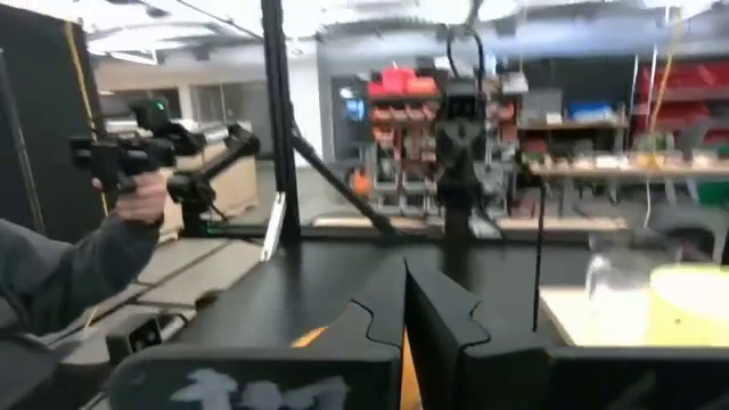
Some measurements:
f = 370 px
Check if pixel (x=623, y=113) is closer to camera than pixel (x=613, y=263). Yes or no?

No.

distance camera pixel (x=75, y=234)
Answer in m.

2.30 metres.

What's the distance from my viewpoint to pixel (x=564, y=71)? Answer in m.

3.63 metres.

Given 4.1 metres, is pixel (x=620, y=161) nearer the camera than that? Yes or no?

Yes.

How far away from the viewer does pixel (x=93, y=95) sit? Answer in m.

2.40 metres.

